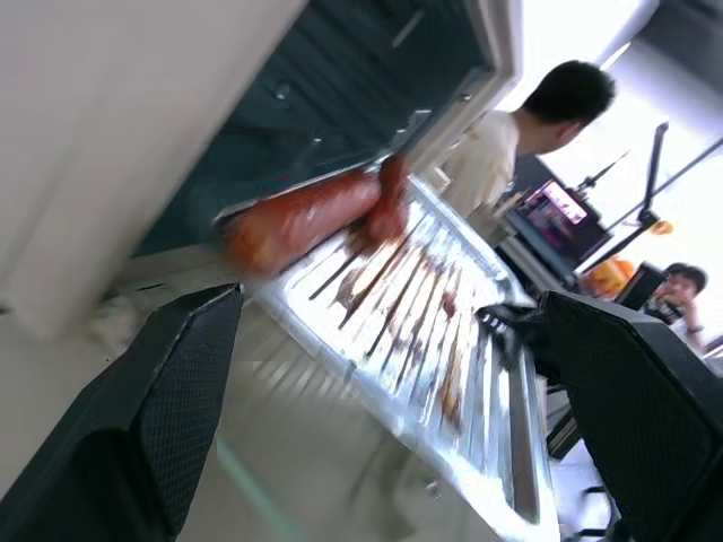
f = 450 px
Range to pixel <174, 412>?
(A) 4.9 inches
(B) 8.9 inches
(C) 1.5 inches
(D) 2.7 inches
(D) 2.7 inches

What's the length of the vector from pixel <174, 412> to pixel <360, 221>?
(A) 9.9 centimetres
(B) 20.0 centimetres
(B) 20.0 centimetres

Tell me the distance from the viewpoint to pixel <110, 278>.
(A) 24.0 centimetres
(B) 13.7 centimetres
(B) 13.7 centimetres

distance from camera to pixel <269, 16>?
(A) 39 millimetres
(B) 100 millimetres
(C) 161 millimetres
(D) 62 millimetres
(B) 100 millimetres

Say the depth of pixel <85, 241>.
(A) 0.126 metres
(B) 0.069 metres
(A) 0.126 metres

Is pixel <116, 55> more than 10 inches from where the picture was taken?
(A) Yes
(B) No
(B) No

